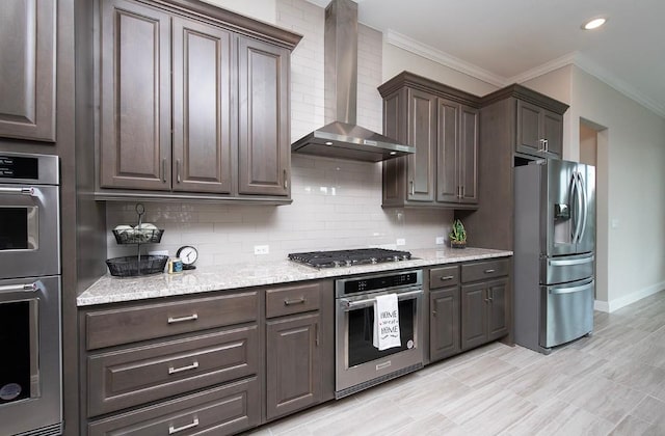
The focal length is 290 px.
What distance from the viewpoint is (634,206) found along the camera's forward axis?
4.55 meters

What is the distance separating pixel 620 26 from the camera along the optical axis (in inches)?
117

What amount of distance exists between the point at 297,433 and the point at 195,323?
3.12 feet

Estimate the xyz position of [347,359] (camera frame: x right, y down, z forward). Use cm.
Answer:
(10, 97, 199)

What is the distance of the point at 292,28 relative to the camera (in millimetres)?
2531

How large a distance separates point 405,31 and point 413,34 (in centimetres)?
11

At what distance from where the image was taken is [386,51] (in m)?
3.07

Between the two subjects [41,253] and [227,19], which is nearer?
[41,253]

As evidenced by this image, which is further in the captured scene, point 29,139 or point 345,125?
point 345,125

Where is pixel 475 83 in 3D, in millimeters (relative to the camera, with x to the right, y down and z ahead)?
(1890, -1780, 3855)

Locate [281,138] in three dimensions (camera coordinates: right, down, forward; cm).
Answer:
(-37, -57, 211)

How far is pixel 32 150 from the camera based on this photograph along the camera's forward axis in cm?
125

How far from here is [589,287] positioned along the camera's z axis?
314 centimetres

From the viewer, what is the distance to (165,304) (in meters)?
1.46

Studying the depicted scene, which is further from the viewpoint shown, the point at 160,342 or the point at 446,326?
the point at 446,326

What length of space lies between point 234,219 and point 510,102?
295 cm

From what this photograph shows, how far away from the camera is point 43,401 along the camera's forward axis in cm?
123

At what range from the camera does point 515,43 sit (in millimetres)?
3268

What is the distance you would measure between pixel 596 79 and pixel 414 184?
328cm

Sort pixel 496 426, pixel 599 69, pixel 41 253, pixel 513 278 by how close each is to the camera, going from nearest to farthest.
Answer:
pixel 41 253 → pixel 496 426 → pixel 513 278 → pixel 599 69

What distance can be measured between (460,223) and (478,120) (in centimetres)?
118

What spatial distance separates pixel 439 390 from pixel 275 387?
128 cm

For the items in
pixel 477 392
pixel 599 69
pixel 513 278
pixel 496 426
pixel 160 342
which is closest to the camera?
pixel 160 342
